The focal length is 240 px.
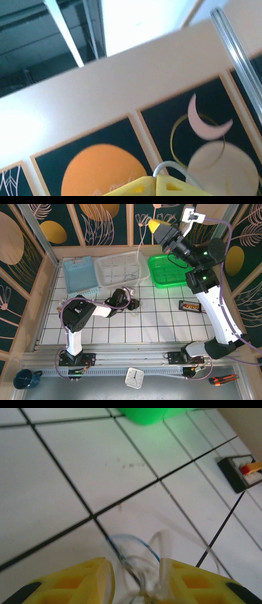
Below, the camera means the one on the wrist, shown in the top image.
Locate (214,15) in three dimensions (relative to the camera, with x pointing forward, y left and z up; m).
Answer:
(0.836, -0.299, 0.295)

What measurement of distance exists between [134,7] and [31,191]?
2555 mm

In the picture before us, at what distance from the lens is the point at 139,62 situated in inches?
31.53

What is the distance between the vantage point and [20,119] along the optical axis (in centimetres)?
74.3

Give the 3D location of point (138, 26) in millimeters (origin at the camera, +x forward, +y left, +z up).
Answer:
(3413, -116, 1007)

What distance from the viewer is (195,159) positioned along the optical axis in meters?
0.774

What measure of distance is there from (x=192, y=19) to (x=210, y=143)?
360.2 cm

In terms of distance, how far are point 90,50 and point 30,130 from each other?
4.537 m

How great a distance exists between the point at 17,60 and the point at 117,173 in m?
4.192

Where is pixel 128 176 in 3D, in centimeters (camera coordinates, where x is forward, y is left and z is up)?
(75.0, 0.9, -24.7)

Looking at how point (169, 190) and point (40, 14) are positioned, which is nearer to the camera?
point (169, 190)

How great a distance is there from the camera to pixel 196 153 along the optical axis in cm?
77.7

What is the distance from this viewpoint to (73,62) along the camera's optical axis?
4864 millimetres

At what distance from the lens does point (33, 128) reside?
0.744 metres

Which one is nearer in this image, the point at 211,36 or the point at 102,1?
the point at 211,36

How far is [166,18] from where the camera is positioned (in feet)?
11.557

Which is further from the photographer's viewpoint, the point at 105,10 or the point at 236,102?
the point at 105,10

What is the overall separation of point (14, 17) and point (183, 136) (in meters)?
2.346

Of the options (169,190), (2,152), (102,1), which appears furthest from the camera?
(102,1)

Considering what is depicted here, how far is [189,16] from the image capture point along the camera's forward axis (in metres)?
3.772

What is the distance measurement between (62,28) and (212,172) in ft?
7.436

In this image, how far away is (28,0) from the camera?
326.7cm

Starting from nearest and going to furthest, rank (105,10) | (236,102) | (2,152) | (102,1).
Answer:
(2,152), (236,102), (102,1), (105,10)
